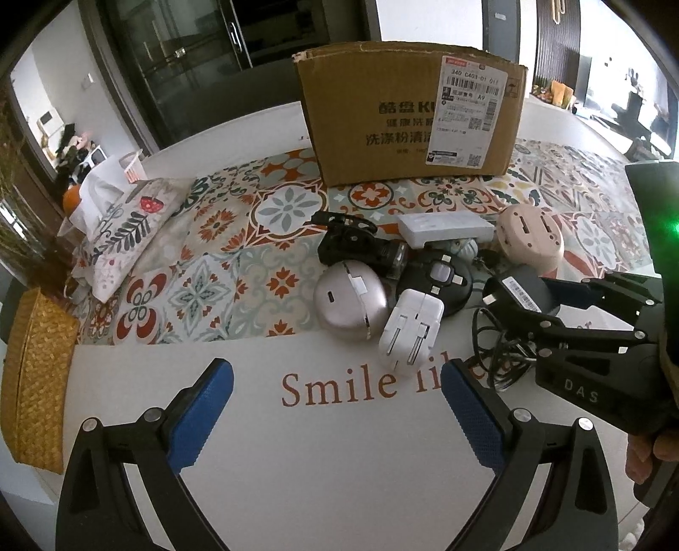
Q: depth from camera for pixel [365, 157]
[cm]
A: 25.0 centimeters
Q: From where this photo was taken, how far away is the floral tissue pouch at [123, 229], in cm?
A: 25.4 centimeters
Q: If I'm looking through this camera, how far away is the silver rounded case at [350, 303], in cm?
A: 17.4 centimeters
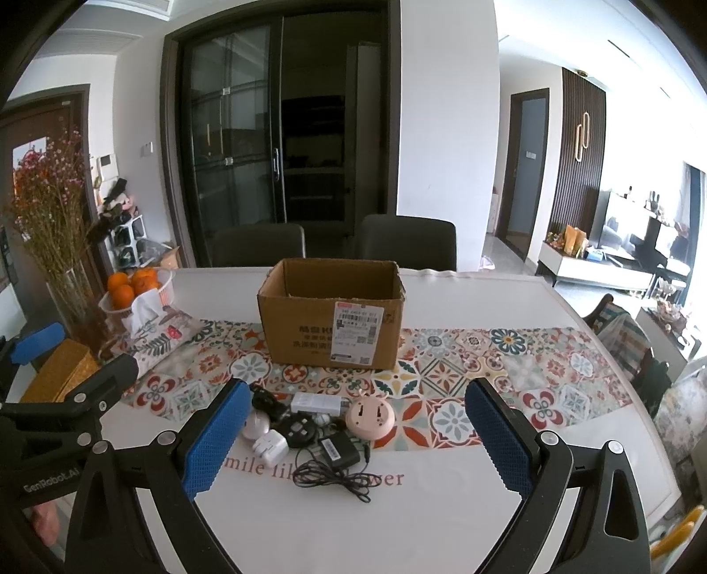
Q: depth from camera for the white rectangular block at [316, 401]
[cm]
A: 40.5 centimeters
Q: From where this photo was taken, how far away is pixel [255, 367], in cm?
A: 49.5 centimeters
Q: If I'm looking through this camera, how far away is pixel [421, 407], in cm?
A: 42.2 centimeters
